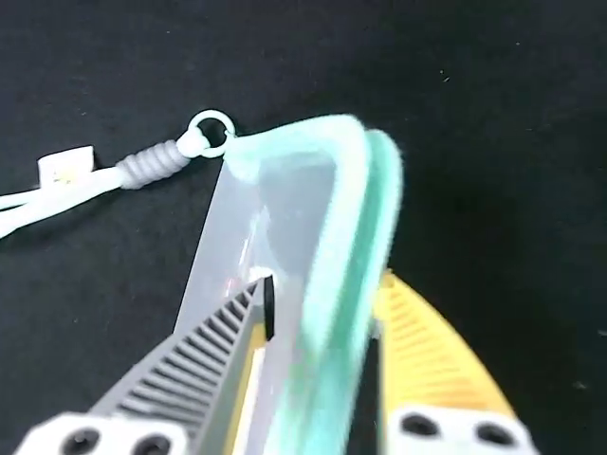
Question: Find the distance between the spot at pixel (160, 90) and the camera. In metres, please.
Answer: It's about 0.234 metres away.

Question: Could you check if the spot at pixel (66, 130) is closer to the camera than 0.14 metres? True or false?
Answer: False.

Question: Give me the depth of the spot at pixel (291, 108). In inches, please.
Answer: I'd say 9.0 inches.

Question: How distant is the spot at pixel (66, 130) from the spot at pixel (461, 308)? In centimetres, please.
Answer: My estimate is 22.9 centimetres.

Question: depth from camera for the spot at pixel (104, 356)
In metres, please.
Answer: Maybe 0.231 metres.

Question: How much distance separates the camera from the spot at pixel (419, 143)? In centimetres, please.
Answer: 22.3 centimetres, roughly.

